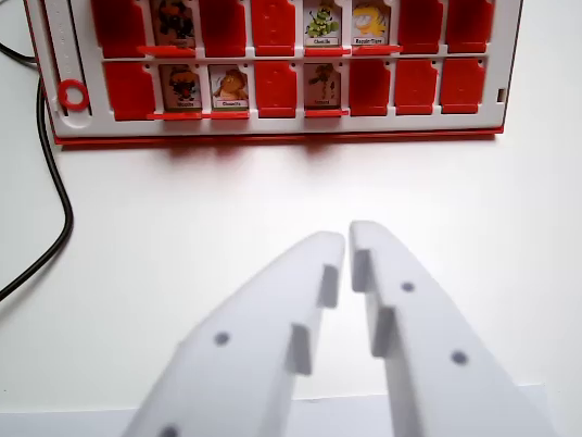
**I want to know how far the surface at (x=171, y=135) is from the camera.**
The camera is separated from the surface at (x=171, y=135) by 25.9 cm.

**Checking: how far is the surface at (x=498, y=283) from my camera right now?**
The depth of the surface at (x=498, y=283) is 22.5 cm.

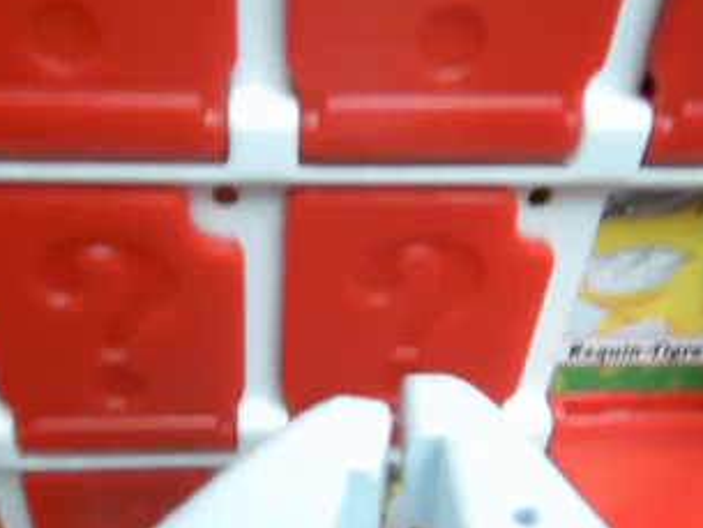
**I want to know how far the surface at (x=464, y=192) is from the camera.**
The camera is separated from the surface at (x=464, y=192) by 7.7 cm.

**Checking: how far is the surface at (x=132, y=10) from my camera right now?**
The depth of the surface at (x=132, y=10) is 6.3 cm.

